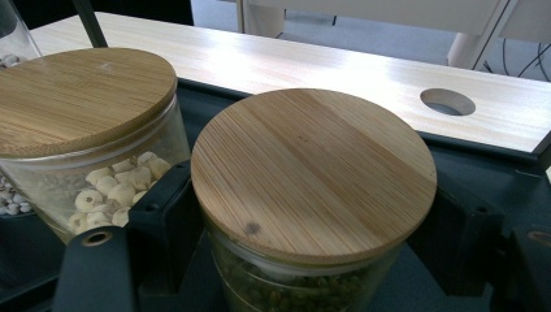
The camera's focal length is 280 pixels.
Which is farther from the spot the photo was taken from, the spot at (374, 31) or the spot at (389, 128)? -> the spot at (374, 31)
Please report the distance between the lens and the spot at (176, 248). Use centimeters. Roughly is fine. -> 8 cm
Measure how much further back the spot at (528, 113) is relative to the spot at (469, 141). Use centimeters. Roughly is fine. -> 6 cm
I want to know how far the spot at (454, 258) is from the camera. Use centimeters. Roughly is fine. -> 8 cm
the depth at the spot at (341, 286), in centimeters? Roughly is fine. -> 7 cm
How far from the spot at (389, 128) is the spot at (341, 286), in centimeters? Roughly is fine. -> 5 cm
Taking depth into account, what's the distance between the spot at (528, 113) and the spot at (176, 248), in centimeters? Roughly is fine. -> 43 cm
